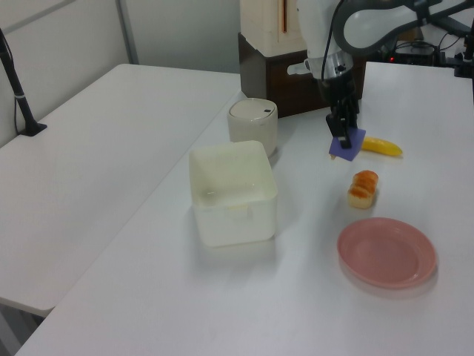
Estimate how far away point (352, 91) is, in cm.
97.3
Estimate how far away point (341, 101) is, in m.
0.988
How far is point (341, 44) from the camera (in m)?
0.830
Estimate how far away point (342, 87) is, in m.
0.958
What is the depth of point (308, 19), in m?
0.892
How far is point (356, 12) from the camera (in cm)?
78.5
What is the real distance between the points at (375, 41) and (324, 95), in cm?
20.1
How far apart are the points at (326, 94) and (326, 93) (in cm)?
0.4
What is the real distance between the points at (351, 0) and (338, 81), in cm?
17.6
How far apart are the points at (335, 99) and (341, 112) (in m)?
0.034
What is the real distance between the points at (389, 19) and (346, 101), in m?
0.250
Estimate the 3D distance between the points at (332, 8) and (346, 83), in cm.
15.7
